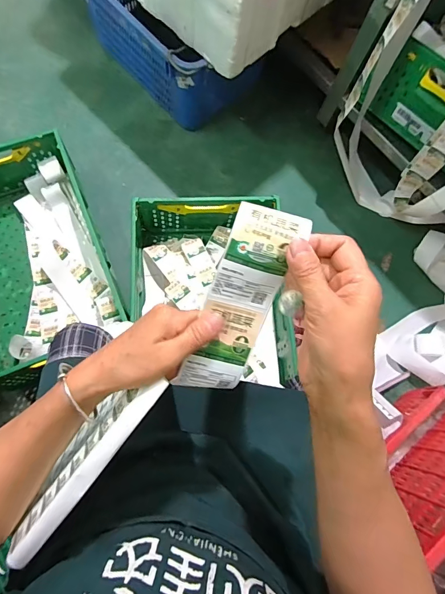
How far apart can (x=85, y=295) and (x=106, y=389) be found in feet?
2.665

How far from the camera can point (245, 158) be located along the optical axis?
49.21 inches

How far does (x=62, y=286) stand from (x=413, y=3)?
1.072 metres

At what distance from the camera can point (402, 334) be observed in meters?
1.124

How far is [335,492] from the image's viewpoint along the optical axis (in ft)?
0.976

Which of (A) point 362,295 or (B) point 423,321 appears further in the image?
(B) point 423,321

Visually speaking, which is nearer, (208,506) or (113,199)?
(208,506)

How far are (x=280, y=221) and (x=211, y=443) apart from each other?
393 millimetres

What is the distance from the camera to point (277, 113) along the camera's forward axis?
4.177 ft

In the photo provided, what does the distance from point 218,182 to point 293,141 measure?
0.323m

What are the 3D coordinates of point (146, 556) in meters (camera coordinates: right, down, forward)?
(-0.063, 0.210, 0.290)

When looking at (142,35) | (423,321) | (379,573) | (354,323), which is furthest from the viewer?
(423,321)

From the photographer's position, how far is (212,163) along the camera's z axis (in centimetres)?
122.3

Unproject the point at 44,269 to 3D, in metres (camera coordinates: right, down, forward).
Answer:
(-0.539, -0.084, 1.040)

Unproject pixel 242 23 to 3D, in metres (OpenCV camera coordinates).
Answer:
(0.041, -0.615, 0.800)

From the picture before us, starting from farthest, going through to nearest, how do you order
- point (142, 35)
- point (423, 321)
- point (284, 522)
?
point (423, 321), point (142, 35), point (284, 522)

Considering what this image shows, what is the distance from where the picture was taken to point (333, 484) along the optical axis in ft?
0.978

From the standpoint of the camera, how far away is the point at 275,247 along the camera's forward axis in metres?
0.287

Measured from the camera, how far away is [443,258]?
1.221 metres

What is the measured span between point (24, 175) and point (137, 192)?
1.117ft

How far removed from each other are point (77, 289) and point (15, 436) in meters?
0.810

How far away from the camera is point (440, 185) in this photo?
1.047 meters

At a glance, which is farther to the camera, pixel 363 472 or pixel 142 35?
pixel 142 35
